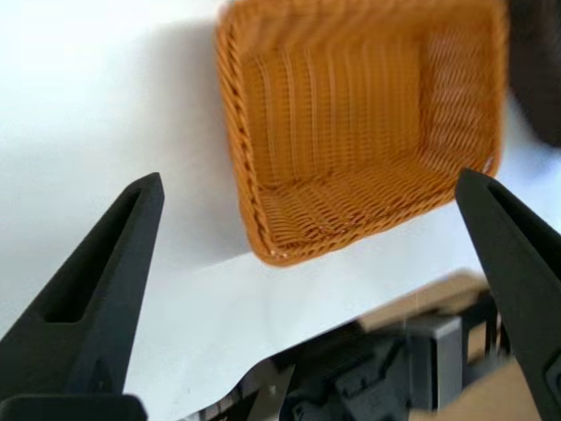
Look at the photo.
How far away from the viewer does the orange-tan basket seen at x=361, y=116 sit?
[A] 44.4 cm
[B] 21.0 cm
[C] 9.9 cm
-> [A] 44.4 cm
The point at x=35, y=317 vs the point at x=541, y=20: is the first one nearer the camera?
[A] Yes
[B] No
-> [A] Yes
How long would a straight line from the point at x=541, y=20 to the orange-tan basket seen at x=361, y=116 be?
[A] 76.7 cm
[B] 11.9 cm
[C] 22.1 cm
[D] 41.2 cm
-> [C] 22.1 cm
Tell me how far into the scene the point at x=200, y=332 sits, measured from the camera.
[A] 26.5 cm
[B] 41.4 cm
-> [B] 41.4 cm
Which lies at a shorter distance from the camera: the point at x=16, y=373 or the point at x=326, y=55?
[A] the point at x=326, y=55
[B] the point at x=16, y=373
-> [B] the point at x=16, y=373
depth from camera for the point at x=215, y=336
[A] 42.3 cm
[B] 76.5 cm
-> [A] 42.3 cm
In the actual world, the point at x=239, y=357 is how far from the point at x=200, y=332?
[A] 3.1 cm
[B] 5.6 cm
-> [B] 5.6 cm
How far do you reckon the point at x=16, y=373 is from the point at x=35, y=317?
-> 1.1 cm
